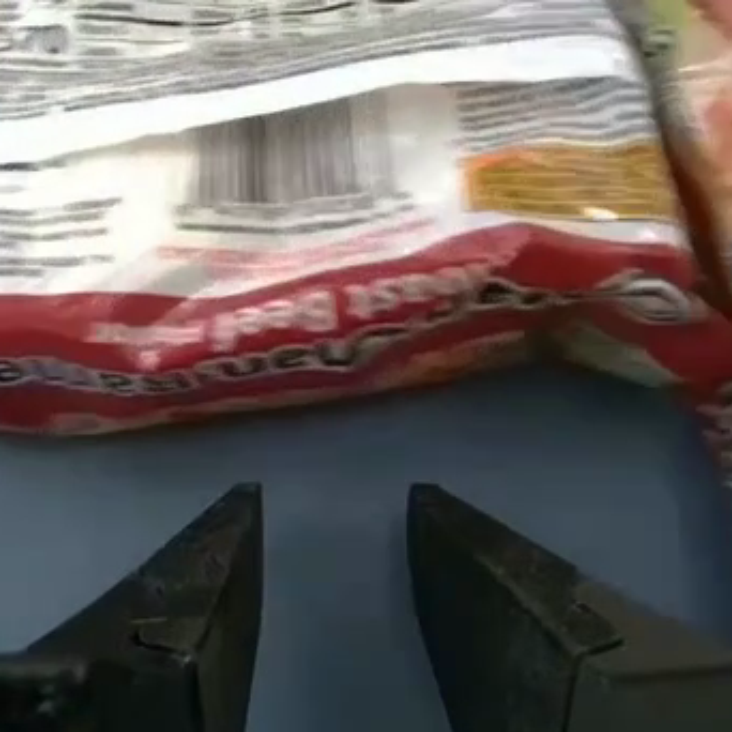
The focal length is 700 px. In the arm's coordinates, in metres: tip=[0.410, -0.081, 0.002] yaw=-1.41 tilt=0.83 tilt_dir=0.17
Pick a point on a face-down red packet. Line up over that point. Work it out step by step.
Face-down red packet: at (290, 215)
Where the gripper would land: (336, 517)
Error right in the image ≈ -0.007 m
Error up in the image ≈ 0.033 m
Image right, in the arm's axes = (cos(yaw), sin(yaw)) = (cos(-1.41), sin(-1.41)) = (0.160, -0.987)
Image up, in the arm's axes = (-sin(yaw), cos(yaw)) = (0.987, 0.160)
Move = error right × image right + error up × image up = -0.007 × (0.160, -0.987) + 0.033 × (0.987, 0.160) = (0.031, 0.012) m
Target = tip + move = (0.410, -0.081) + (0.031, 0.012) = (0.441, -0.069) m
Distance to move = √(0.031² + 0.012²) = 0.033 m
Lined up already (within 0.02 m)? 0.033 ≥ 0.02, so no
